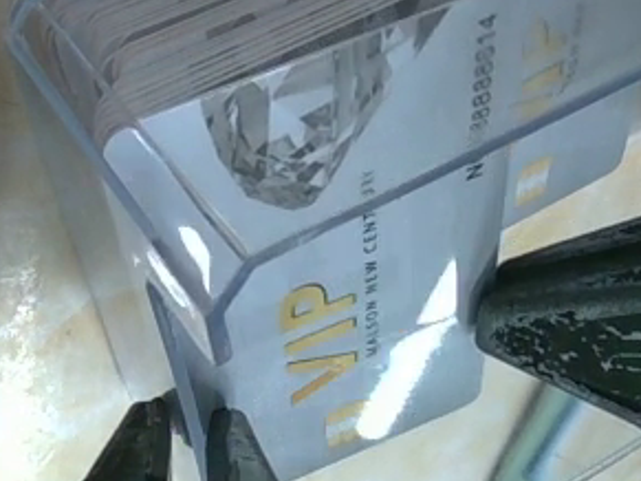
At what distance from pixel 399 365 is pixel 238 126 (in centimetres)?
5.9

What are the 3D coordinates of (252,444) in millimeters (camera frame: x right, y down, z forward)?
(-10, 29, 133)

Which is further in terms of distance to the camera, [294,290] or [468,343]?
[468,343]

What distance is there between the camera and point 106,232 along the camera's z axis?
160 millimetres

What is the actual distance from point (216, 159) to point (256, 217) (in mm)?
11

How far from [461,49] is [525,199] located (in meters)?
0.092

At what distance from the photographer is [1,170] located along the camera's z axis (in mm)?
140

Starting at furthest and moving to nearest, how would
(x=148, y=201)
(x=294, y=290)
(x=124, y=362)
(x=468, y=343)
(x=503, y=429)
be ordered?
(x=503, y=429) > (x=124, y=362) > (x=468, y=343) > (x=294, y=290) > (x=148, y=201)

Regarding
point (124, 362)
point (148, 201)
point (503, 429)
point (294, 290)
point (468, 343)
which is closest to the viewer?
point (148, 201)

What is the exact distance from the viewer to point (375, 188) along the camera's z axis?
13.0 cm

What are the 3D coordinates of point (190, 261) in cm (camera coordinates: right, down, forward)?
(-1.7, 0.3, 12.2)

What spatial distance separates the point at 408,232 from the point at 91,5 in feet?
0.175

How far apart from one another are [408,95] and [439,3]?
0.038 ft

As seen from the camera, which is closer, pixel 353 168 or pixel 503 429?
pixel 353 168

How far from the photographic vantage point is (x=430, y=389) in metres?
0.165

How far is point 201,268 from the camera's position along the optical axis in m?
0.123

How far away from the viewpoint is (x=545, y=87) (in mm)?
189

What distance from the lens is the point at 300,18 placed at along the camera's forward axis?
0.383ft

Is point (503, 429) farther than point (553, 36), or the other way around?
point (503, 429)

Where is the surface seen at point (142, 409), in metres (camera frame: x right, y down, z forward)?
(-0.026, 0.025, 0.137)

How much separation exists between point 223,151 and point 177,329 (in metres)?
0.028

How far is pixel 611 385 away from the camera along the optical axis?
150 millimetres

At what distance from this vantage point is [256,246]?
0.125 meters
